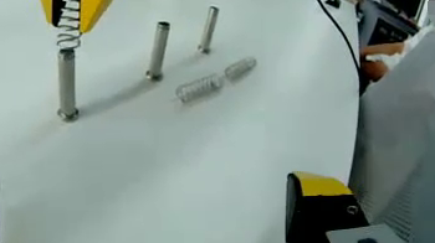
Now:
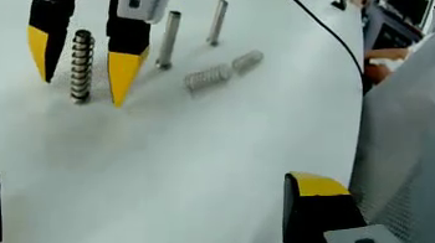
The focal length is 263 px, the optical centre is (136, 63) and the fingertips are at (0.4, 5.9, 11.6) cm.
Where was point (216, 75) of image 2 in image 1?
[209, 84]
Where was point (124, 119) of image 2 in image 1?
[118, 132]
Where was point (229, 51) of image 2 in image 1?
[221, 58]
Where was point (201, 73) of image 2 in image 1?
[193, 83]
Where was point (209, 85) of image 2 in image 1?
[202, 95]
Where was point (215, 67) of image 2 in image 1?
[207, 76]
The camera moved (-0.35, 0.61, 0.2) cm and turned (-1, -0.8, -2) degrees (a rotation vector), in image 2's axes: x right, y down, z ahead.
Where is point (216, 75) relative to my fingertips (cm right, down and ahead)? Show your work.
Match in image 1: (209, 84)
Lens distortion: small
With the camera's turn undone = (209, 84) rotated by (1, 0.8, 2) degrees = (212, 82)
Shift in y = 82 − 75 = 7 px, too small to triangulate
Estimated depth ≈ 25.1 cm
Right of the camera ≈ 8.0 cm
Down from the camera ≈ 1.1 cm
Offset = (right, down, depth) − fingertips = (8.0, 1.1, 25.1) − (0.4, 5.9, 11.6) = (7.6, -4.8, 13.5) cm
Between the fingers? no
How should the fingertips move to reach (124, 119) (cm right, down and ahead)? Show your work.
Match in image 1: (118, 132)
Lens distortion: small
With the camera's turn undone = (118, 132) rotated by (1, 0.8, 2) degrees = (119, 126)
Shift in y = 126 − 119 = 7 px, too small to triangulate
Estimated depth ≈ 19.6 cm
Right of the camera = (x − centre x) × depth / focal length = (124 − 136) × 19.6 / 263 = -0.9 cm
Down from the camera = (y − centre y) × depth / focal length = (119 − 63) × 19.6 / 263 = 4.2 cm
Offset = (right, down, depth) − fingertips = (-0.9, 4.2, 19.6) − (0.4, 5.9, 11.6) = (-1.3, -1.7, 8.0) cm
Between the fingers? no
